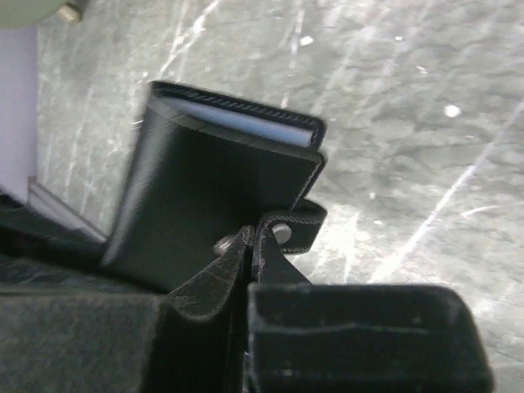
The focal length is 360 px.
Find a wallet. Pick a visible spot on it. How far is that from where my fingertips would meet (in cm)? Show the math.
Where the fingertips would meet: pixel (257, 236), depth ~ 14.9 cm
Wallet: pixel (229, 161), depth ~ 13.2 cm
Forward = object depth - fingertip depth = 13.2 - 14.9 = -1.7 cm
Right of the fingertips ~ -1.0 cm
Down from the fingertips ~ -2.9 cm
Straight-line distance = sqrt(forward**2 + right**2 + down**2) = sqrt((-1.7)**2 + (-1.0)**2 + (-2.9)**2) = 3.5 cm
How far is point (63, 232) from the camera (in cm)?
15.9
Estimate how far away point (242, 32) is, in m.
0.29
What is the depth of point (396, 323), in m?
0.03
